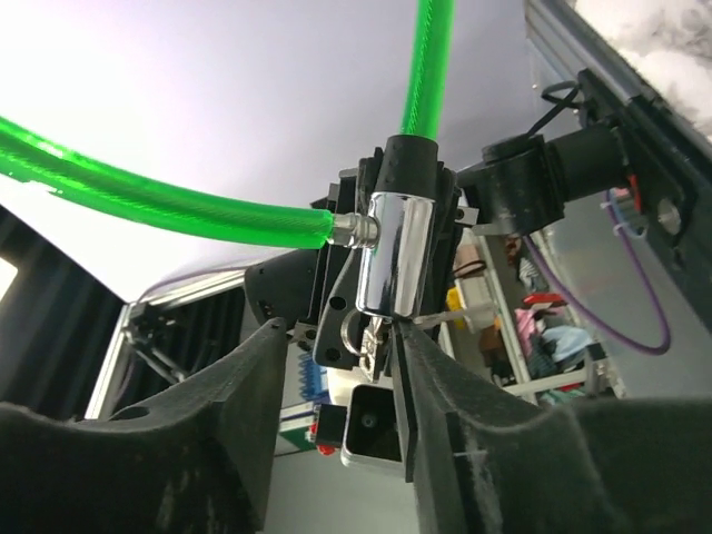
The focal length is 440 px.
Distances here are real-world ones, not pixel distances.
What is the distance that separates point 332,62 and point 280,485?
2.800 metres

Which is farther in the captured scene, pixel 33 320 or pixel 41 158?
pixel 33 320

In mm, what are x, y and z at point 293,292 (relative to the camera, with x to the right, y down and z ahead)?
(-46, 15, 307)

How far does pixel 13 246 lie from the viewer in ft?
8.443

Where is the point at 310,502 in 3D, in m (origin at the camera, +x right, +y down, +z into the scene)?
(-0.300, 1.436, 2.678)

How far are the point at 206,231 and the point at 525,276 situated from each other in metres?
2.514

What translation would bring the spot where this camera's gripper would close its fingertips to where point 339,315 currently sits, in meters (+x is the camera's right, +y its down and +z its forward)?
(-0.004, 0.002, 0.063)

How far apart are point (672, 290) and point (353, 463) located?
0.353 m

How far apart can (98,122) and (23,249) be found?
256.8cm

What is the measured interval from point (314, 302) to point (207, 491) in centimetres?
17.8

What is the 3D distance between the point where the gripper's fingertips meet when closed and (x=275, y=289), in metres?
0.169

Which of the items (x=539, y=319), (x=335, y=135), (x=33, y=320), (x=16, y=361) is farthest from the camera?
(x=33, y=320)

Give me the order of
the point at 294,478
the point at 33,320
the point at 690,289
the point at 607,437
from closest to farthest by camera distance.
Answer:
the point at 607,437, the point at 690,289, the point at 33,320, the point at 294,478

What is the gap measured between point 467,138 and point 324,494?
2.550 meters

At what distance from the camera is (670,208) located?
1.116 feet

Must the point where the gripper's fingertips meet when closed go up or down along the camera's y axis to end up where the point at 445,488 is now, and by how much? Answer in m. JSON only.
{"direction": "down", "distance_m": 0.018}

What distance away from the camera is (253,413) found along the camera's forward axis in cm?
10.3

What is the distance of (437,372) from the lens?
0.307ft

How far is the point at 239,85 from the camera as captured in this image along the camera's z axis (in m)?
0.614

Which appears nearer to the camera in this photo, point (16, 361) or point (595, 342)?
point (595, 342)

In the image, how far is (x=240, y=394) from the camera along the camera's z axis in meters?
0.094

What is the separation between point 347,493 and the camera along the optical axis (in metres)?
2.619

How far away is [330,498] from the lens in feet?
8.662

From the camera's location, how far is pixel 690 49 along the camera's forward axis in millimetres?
272

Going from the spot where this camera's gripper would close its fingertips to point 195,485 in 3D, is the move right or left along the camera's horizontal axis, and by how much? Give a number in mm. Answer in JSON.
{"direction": "left", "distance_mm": 21}

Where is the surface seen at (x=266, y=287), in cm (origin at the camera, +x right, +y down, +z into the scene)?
(-6.6, 1.2, 31.0)

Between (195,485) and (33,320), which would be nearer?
(195,485)
